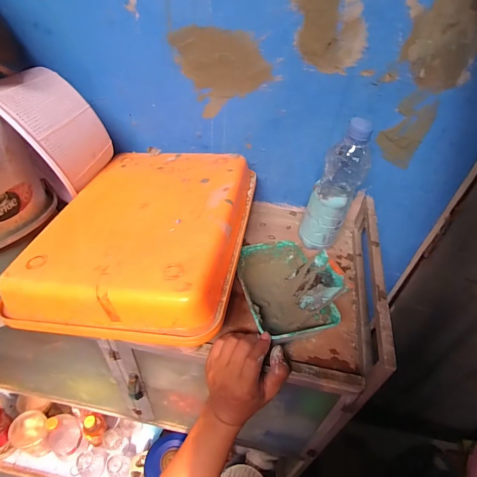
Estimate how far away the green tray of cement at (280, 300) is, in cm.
49.1
